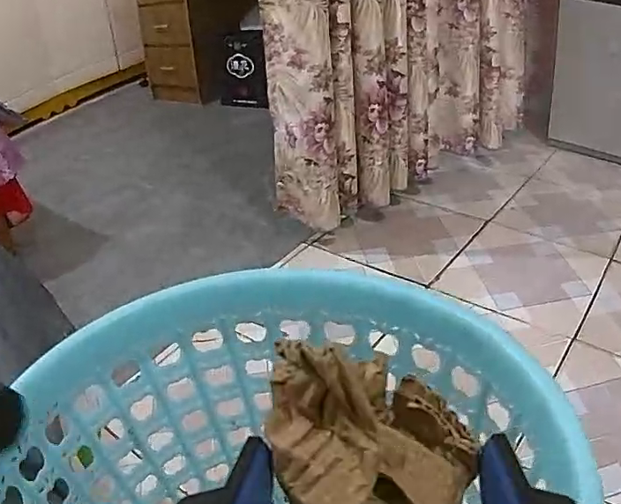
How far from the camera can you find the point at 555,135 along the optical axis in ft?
5.193

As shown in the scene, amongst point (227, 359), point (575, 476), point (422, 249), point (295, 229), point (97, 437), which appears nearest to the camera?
point (575, 476)

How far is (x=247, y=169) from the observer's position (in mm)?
1633

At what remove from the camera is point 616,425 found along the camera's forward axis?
71.2 cm

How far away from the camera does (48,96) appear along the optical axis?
8.349ft

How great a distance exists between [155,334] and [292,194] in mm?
911

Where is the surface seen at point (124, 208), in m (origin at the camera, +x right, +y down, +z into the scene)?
(-0.542, -0.134, 1.520)

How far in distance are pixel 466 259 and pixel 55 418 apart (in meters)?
1.001

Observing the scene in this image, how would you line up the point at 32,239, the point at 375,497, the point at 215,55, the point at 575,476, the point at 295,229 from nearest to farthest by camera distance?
the point at 375,497 → the point at 575,476 → the point at 295,229 → the point at 32,239 → the point at 215,55

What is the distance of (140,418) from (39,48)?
2758mm

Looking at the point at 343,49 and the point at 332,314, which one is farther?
the point at 343,49

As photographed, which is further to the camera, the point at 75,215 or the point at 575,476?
the point at 75,215

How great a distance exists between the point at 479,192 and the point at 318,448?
4.402 ft

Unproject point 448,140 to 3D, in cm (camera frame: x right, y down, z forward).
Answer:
(35.5, -29.7, 137.4)

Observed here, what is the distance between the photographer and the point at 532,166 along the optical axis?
148.5cm

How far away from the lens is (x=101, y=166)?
1846 mm

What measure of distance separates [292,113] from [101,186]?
0.925m

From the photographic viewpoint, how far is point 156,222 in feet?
4.661

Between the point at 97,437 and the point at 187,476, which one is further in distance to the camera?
the point at 187,476

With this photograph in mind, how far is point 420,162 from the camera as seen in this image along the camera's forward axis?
1.305 meters

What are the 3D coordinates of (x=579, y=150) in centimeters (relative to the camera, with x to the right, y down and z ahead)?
(83.8, -34.1, 155.4)

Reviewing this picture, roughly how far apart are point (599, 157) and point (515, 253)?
0.674 m

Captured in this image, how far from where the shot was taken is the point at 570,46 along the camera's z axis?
1.405 metres
